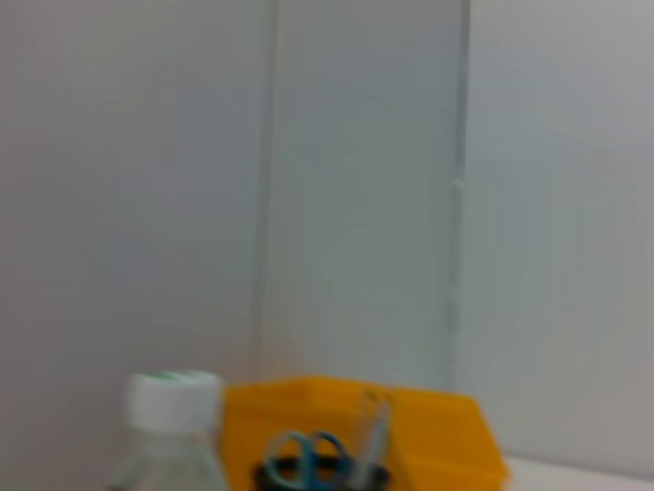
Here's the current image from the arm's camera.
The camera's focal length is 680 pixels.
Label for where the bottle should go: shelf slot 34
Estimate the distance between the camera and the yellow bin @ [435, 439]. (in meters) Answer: Maybe 0.582 m.
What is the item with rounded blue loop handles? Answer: A pair of scissors
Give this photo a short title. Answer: Blurry supplies by a pale wall
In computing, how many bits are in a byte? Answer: Eight bits
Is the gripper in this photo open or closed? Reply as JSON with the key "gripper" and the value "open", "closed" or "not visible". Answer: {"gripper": "not visible"}
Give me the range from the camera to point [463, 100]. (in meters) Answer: Close to 0.963 m.
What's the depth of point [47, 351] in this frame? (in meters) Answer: Close to 0.478 m.
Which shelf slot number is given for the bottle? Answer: The bottle should go in shelf slot 34.
